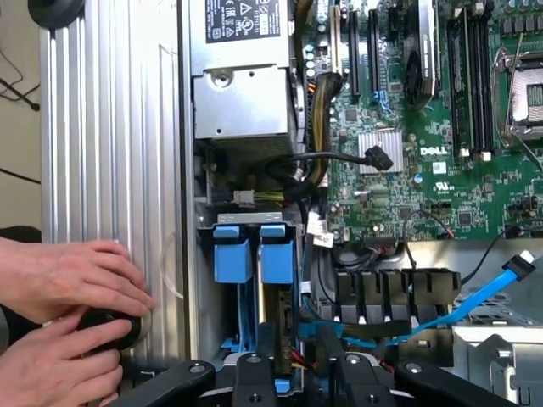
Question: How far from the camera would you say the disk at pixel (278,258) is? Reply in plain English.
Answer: 22.7 centimeters or so.

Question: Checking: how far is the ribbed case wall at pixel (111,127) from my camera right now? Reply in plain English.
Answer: Close to 42.2 centimeters.

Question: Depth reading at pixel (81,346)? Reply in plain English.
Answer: Depth: 32.4 centimeters.

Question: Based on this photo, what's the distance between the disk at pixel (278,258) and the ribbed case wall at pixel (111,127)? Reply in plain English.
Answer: My estimate is 31.5 centimeters.

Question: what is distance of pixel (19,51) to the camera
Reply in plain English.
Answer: 144.1 centimeters.

